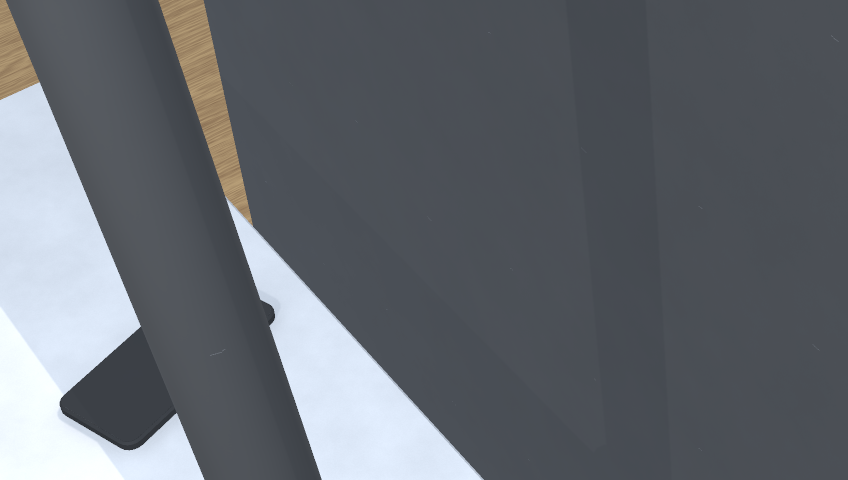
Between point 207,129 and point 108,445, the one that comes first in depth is point 108,445.
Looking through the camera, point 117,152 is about 0.62 metres away.
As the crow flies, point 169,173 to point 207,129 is 2.16 metres.
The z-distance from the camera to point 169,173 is 0.64 metres.
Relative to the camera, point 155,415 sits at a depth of 1.26 metres.
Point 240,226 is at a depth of 1.40 metres.
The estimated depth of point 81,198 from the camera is 1.44 metres.
